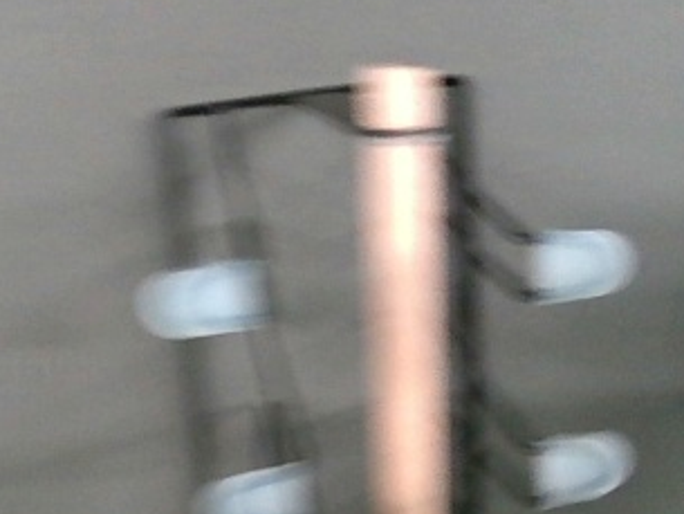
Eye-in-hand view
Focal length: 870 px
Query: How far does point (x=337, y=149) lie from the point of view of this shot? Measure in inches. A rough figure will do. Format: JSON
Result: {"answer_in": 15}
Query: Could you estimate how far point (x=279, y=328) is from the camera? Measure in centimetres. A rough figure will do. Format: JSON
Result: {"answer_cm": 40}
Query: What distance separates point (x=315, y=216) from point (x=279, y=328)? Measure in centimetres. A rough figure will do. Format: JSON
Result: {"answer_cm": 5}
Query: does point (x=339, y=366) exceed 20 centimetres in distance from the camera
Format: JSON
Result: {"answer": true}
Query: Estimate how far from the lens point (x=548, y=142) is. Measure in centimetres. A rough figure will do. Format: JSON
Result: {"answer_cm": 41}
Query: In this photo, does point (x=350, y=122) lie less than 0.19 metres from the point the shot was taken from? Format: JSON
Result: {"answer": false}
